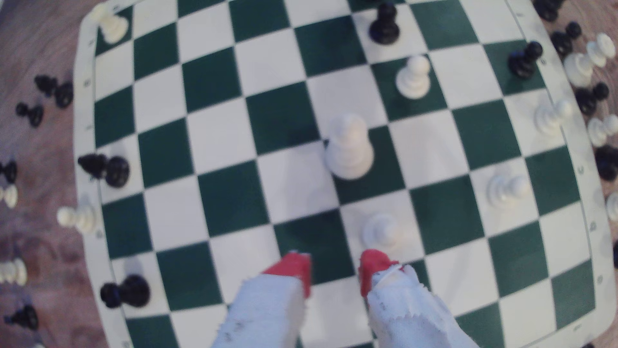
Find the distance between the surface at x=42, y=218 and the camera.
21.9cm
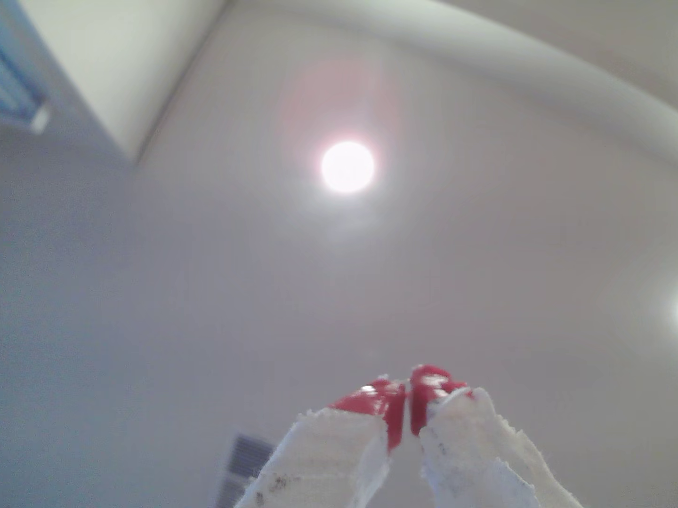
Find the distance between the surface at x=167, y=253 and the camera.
75.9cm
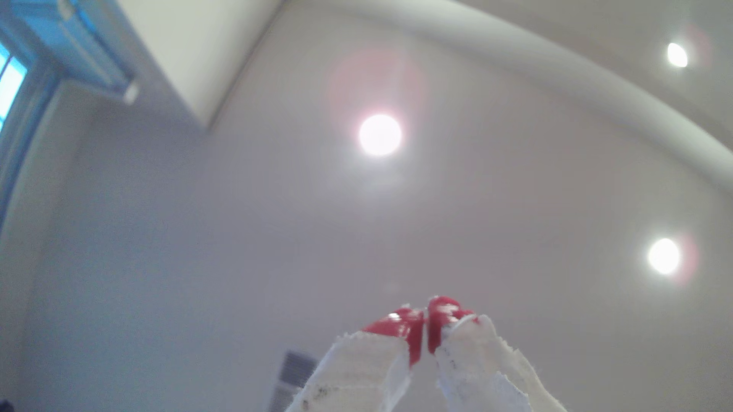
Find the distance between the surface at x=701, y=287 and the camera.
77.6cm
